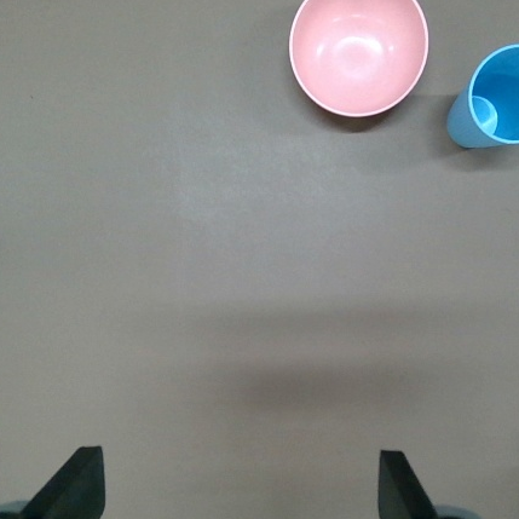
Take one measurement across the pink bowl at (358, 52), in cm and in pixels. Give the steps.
Real span ≈ 13.3 cm
Edges: (290, 57), (426, 57)
Apparent span = 426 − 290 = 136 px
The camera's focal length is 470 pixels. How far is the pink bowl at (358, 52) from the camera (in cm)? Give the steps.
Depth = focal length × real span / apparent span = 470 × 13.3 / 136 = 46.0 cm
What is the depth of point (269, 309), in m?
0.546
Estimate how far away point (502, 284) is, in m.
0.533
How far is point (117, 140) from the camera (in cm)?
52.8
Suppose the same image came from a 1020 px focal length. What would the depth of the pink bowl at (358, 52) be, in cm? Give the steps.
Depth = focal length × real span / apparent span = 1020 × 13.3 / 136 = 99.8 cm
